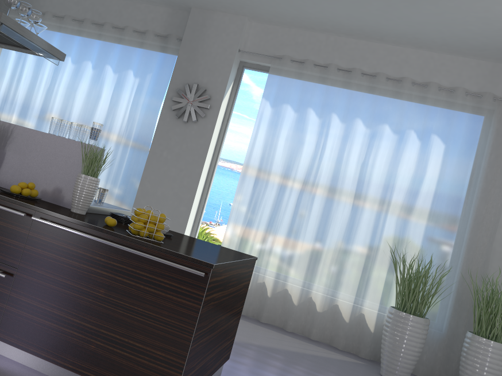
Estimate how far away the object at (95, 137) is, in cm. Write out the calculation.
Opposite edges: (96, 127), (91, 144)
True size ≈ 11.8 cm
Apparent size = sqrt((96 - 91)^2 + (144 - 127)^2) = 18 px
Focal length ≈ 510 px
Depth = focal length * true size / apparent size = 510 * 11.8 / 18 = 334.3 cm
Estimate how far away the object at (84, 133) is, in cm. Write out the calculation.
Opposite edges: (86, 125), (81, 141)
True size ≈ 11.6 cm
Apparent size = sqrt((86 - 81)^2 + (141 - 125)^2) = 17 px
Depth = focal length * true size / apparent size = 510 * 11.6 / 17 = 348.0 cm
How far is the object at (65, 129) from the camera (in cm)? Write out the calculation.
Opposite edges: (66, 120), (62, 137)
True size ≈ 11.9 cm
Apparent size = sqrt((66 - 62)^2 + (137 - 120)^2) = 17 px
Depth = focal length * true size / apparent size = 510 * 11.9 / 17 = 357.0 cm
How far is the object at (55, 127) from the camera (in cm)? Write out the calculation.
Opposite edges: (57, 118), (52, 134)
True size ≈ 11.9 cm
Apparent size = sqrt((57 - 52)^2 + (134 - 118)^2) = 17 px
Depth = focal length * true size / apparent size = 510 * 11.9 / 17 = 357.0 cm
